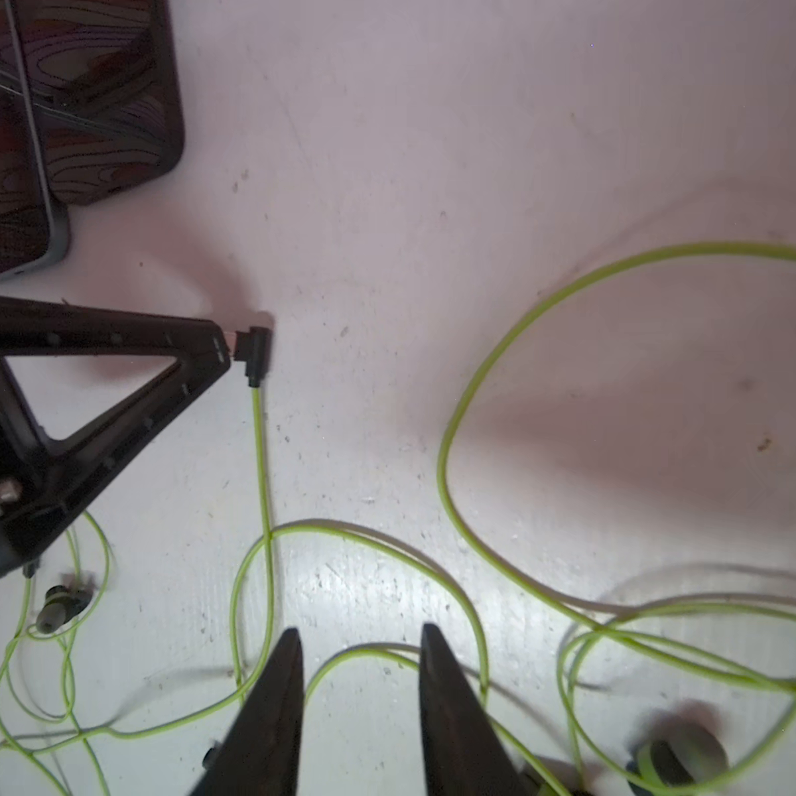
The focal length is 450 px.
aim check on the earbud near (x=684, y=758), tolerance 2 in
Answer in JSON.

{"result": false}

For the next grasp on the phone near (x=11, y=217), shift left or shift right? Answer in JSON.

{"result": "left"}

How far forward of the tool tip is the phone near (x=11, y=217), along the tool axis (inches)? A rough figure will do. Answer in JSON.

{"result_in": 6}

